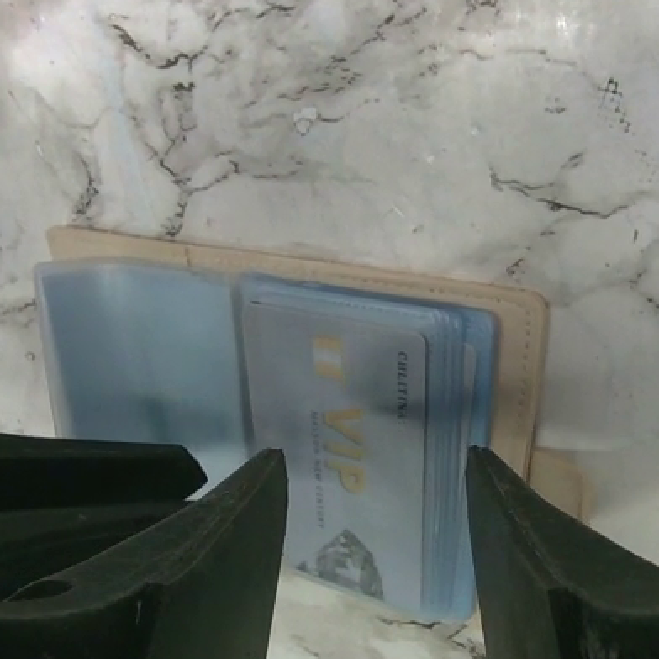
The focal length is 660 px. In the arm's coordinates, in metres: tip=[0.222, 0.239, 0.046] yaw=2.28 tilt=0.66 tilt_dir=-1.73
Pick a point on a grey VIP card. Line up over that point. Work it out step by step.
Grey VIP card: at (338, 384)
Where the gripper would land: (417, 425)
Error right in the image ~ -0.023 m
Error up in the image ~ 0.007 m
Image right, in the arm's axes = (cos(yaw), sin(yaw)) = (cos(2.28), sin(2.28)) = (-0.651, 0.759)
Image up, in the arm's axes = (-sin(yaw), cos(yaw)) = (-0.759, -0.651)
Move = error right * image right + error up * image up = -0.023 * (-0.651, 0.759) + 0.007 * (-0.759, -0.651) = (0.010, -0.022) m
Target = tip + move = (0.222, 0.239) + (0.010, -0.022) = (0.232, 0.217) m
Distance to move = sqrt(0.010**2 + (-0.022)**2) = 0.024 m
Lined up before moving (within 0.02 m)? 0.024 >= 0.02, so no
